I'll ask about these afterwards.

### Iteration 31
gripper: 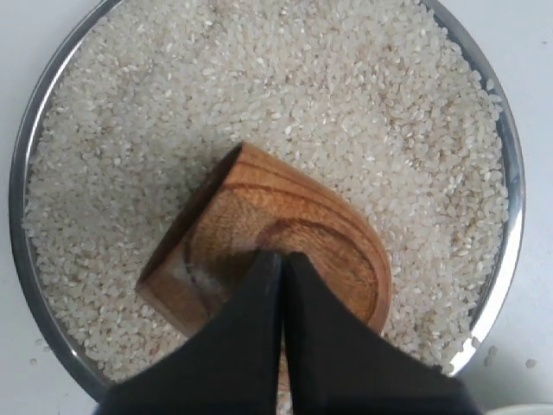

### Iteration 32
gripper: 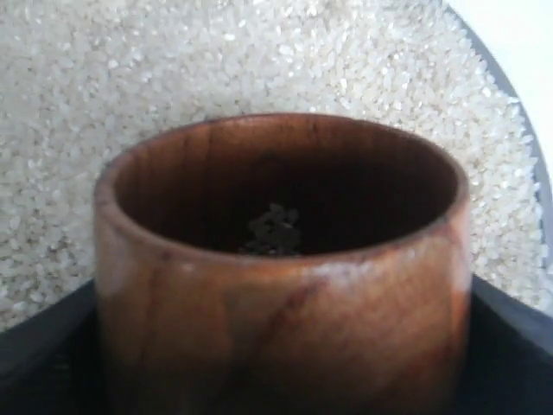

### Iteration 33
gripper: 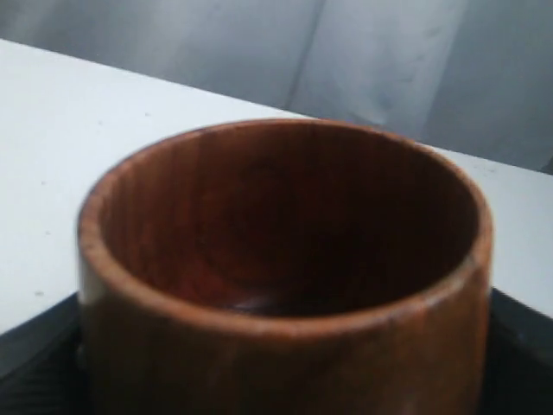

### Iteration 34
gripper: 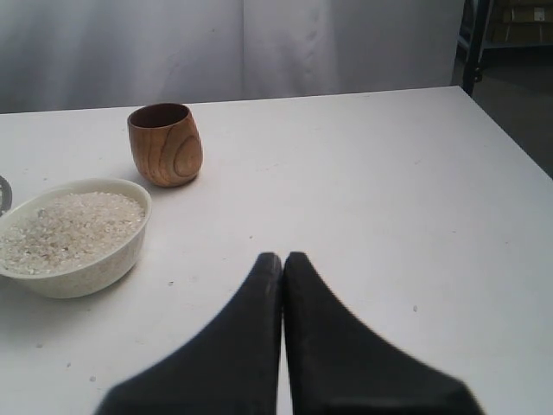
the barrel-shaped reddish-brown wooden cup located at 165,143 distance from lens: 18 inches
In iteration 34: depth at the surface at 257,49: 32 inches
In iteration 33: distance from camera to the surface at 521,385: 3 inches
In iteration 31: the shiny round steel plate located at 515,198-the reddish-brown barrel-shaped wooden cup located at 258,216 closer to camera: The reddish-brown barrel-shaped wooden cup
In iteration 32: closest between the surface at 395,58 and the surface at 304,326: The surface at 304,326
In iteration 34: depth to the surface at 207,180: 19 inches
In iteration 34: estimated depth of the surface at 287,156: 21 inches
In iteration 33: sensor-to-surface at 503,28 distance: 21 inches
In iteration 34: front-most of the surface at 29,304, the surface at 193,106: The surface at 29,304
